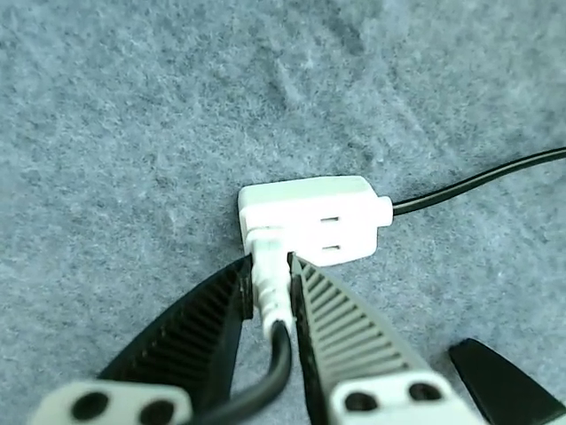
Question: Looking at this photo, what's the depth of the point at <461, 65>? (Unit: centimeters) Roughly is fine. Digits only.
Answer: 16

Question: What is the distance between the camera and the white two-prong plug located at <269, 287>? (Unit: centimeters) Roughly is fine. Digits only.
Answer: 12

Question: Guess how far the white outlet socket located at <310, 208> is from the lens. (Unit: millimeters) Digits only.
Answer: 153

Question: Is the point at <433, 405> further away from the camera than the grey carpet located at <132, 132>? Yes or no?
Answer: No.

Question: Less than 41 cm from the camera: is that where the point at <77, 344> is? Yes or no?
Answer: Yes.

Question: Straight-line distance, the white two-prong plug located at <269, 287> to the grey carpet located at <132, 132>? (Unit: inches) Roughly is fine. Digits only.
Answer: 3

